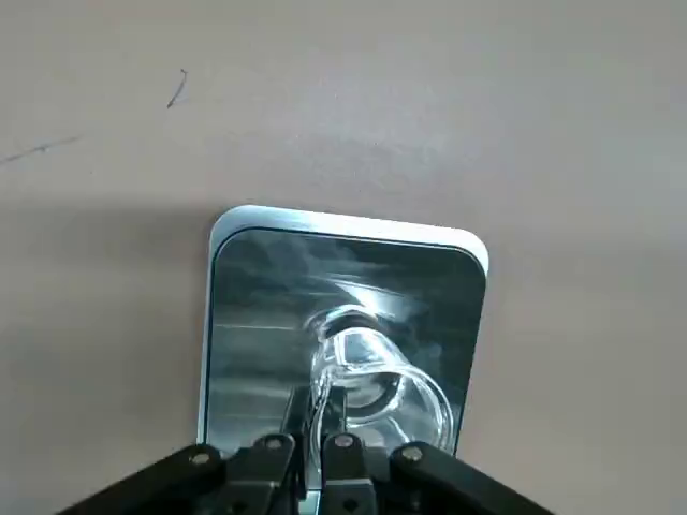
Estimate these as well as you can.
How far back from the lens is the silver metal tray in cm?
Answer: Approx. 20.4 centimeters.
